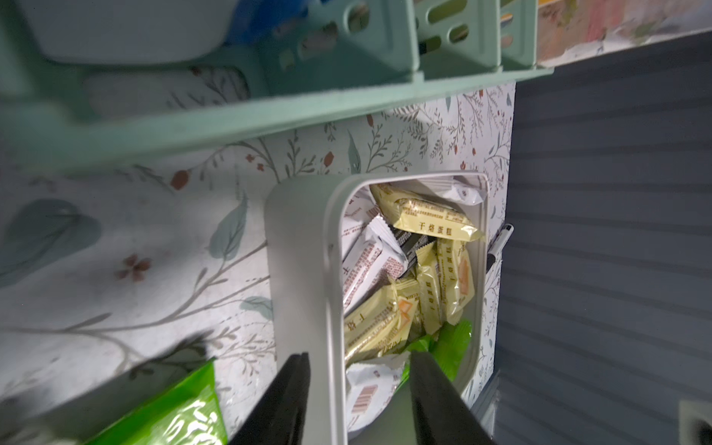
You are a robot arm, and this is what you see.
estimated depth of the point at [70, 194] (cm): 9
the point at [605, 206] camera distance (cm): 44
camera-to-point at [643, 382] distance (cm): 42
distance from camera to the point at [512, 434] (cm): 57
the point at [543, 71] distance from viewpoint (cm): 20
